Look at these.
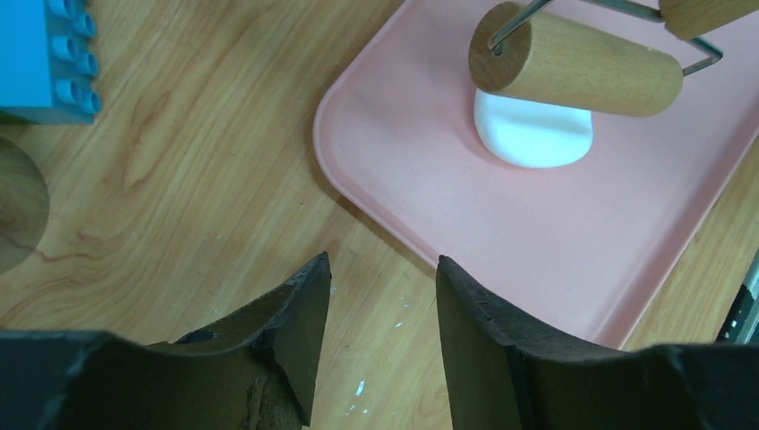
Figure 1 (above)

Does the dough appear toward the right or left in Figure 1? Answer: Right
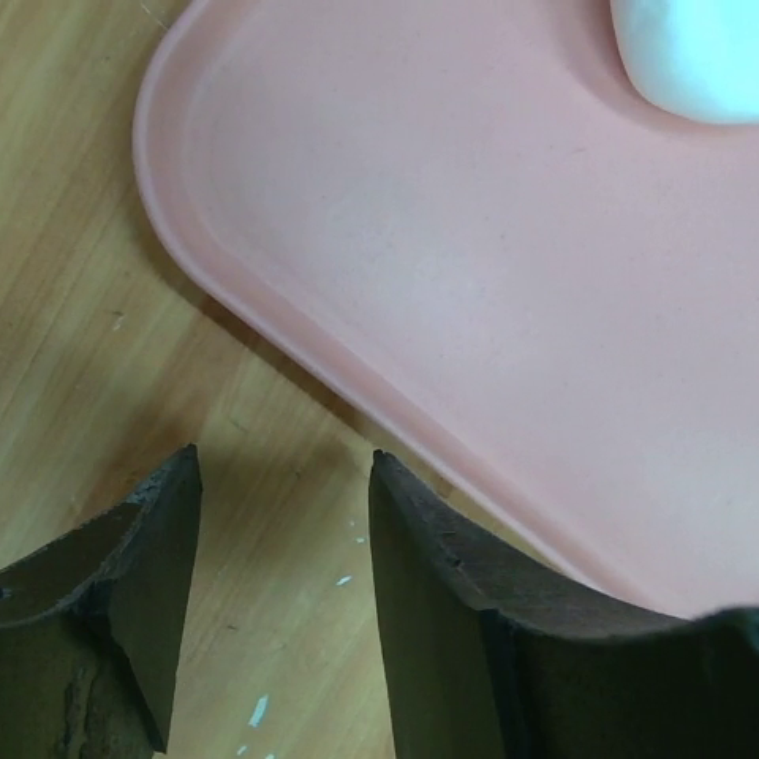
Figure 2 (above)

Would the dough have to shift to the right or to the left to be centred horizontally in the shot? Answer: Left
